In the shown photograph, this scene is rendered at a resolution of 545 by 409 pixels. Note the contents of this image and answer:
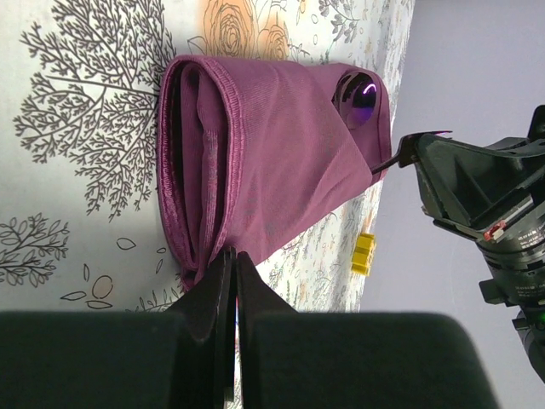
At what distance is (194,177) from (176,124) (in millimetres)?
18

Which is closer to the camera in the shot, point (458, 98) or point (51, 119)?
point (51, 119)

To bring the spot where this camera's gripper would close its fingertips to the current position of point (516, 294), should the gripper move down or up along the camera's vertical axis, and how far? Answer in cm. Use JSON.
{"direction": "down", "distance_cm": 6.2}

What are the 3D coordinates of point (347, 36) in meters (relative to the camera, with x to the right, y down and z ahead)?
(0.055, -0.125, 0.277)

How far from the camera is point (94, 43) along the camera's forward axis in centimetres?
8.5

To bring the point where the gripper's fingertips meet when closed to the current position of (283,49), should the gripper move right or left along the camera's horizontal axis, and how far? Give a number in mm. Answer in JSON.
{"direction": "right", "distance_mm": 21}

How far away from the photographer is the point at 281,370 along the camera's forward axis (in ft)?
0.102

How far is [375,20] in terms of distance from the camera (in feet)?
1.153

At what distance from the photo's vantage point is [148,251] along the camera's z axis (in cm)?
11.7

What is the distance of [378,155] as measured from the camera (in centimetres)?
30.6

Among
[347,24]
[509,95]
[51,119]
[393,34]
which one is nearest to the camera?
[51,119]

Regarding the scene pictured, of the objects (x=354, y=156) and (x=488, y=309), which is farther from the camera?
(x=488, y=309)

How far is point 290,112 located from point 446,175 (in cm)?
19.4

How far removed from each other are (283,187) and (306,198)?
0.070 feet

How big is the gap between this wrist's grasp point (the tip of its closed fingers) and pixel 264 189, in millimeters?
30

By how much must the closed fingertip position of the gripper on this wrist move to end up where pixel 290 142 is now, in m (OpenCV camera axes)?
(0.023, -0.047, 0.014)

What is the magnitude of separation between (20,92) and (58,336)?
63 millimetres

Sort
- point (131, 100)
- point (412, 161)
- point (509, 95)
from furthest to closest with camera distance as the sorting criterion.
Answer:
1. point (509, 95)
2. point (412, 161)
3. point (131, 100)

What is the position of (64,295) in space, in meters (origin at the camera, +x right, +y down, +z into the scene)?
(-0.054, 0.024, 0.090)

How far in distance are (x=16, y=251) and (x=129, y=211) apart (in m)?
0.034

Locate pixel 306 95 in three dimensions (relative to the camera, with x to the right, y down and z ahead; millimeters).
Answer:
(14, -48, 163)

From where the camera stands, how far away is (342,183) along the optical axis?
0.711 feet

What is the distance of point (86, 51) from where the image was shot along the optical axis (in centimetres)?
8.3

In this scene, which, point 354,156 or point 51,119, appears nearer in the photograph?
point 51,119

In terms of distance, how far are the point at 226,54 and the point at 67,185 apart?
80 mm

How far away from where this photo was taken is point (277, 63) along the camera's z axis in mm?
147

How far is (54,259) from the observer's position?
3.37 inches
